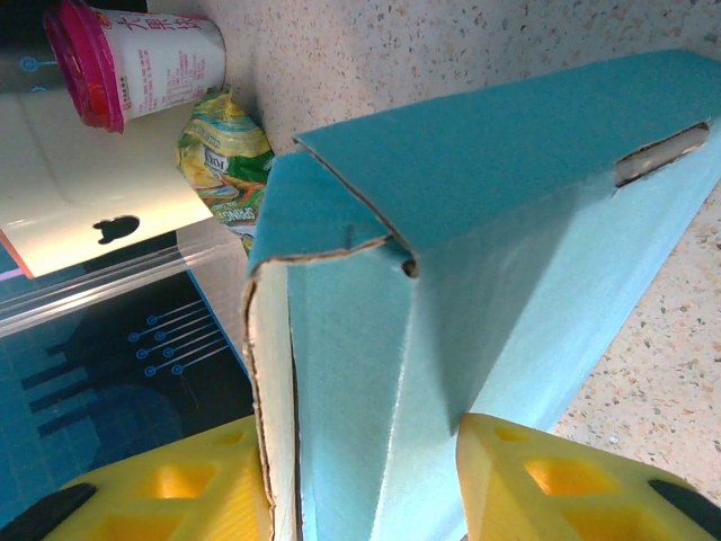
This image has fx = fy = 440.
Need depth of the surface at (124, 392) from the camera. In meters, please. 0.721 m
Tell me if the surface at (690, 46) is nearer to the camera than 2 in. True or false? false
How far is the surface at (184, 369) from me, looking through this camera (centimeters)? 76.9 cm
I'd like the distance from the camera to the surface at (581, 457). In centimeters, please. 7.1 cm
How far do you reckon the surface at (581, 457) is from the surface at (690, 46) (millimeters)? 123 mm
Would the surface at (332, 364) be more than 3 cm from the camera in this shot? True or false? true
